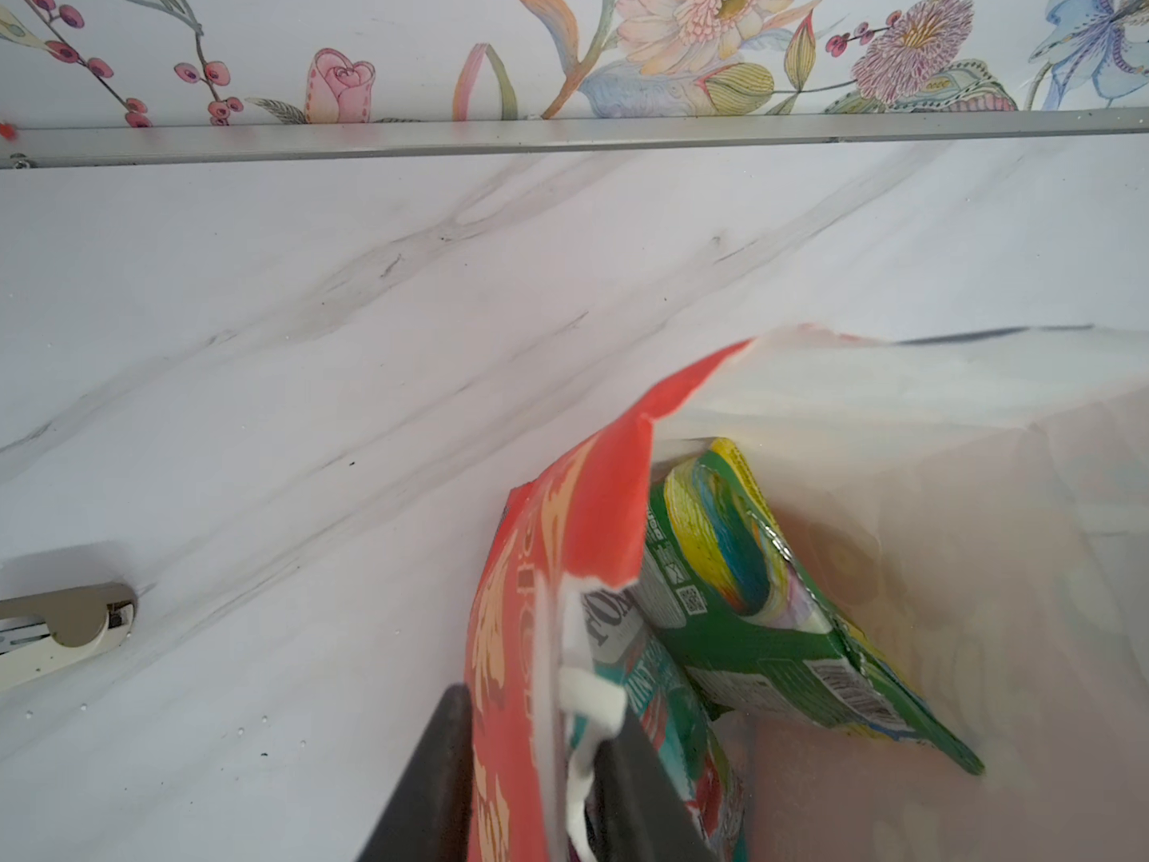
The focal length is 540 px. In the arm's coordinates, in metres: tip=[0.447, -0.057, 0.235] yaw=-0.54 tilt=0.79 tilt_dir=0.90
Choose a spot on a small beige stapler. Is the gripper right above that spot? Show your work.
Small beige stapler: pixel (85, 616)
Going straight down, the gripper lands at: (534, 717)
Error right in the picture: about -0.196 m
Error up in the picture: about 0.013 m
Picture right, in the arm's axes = (cos(yaw), sin(yaw)) = (cos(-0.54), sin(-0.54)) = (0.858, -0.514)
Picture up, in the arm's axes = (-sin(yaw), cos(yaw)) = (0.514, 0.858)
Move = error right * picture right + error up * picture up = -0.196 * (0.858, -0.514) + 0.013 * (0.514, 0.858) = (-0.161, 0.112) m
Goal = tip + move = (0.447, -0.057) + (-0.161, 0.112) = (0.286, 0.055) m
Length of the move = sqrt((-0.161)^2 + 0.112^2) = 0.196 m
Lined up (within 0.02 m)? 0.196 >= 0.02, so no
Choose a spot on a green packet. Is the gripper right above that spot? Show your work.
Green packet: pixel (751, 602)
Going straight down, the gripper lands at: (534, 717)
Error right in the picture: about 0.085 m
Error up in the picture: about 0.017 m
Picture right, in the arm's axes = (cos(yaw), sin(yaw)) = (cos(-0.54), sin(-0.54)) = (0.858, -0.514)
Picture up, in the arm's axes = (-sin(yaw), cos(yaw)) = (0.514, 0.858)
Move = error right * picture right + error up * picture up = 0.085 * (0.858, -0.514) + 0.017 * (0.514, 0.858) = (0.082, -0.029) m
Goal = tip + move = (0.447, -0.057) + (0.082, -0.029) = (0.529, -0.086) m
Length of the move = sqrt(0.082^2 + (-0.029)^2) = 0.087 m
Lined up (within 0.02 m)? 0.087 >= 0.02, so no
